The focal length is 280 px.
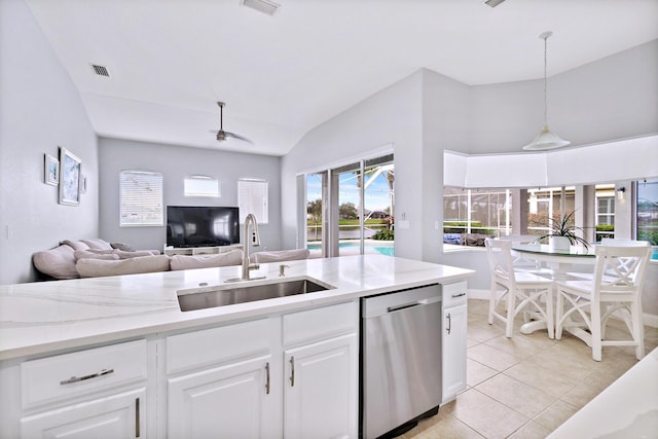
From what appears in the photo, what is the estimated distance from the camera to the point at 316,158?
5832 mm

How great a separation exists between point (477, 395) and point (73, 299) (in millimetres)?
2446

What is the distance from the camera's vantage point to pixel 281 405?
122 centimetres

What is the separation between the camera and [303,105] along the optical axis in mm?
4707

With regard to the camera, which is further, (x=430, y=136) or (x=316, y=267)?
(x=430, y=136)

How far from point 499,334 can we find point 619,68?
346 centimetres

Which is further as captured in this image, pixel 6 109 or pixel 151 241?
pixel 151 241

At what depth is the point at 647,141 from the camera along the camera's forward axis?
3195 mm

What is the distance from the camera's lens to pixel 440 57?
132 inches

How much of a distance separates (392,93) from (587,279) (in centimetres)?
320

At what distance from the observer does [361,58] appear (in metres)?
3.33

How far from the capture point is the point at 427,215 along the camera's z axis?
361cm

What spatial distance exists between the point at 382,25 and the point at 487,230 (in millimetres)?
3284

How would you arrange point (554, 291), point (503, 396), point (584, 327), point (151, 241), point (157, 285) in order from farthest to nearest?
point (151, 241) → point (554, 291) → point (584, 327) → point (503, 396) → point (157, 285)

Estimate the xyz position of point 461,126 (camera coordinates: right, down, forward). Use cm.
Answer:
(188, -132, 400)

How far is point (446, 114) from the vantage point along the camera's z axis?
381 cm

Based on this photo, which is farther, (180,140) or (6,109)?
(180,140)

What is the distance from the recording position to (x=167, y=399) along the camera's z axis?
1014 millimetres

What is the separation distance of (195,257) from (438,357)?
212 cm

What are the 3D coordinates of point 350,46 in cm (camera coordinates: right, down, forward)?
(23, -191, 310)

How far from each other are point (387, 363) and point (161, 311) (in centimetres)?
112

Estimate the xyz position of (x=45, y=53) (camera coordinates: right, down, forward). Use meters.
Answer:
(-2.86, -1.67, 2.83)

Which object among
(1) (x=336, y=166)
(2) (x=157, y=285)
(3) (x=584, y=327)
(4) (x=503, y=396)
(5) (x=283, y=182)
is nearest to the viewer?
(2) (x=157, y=285)
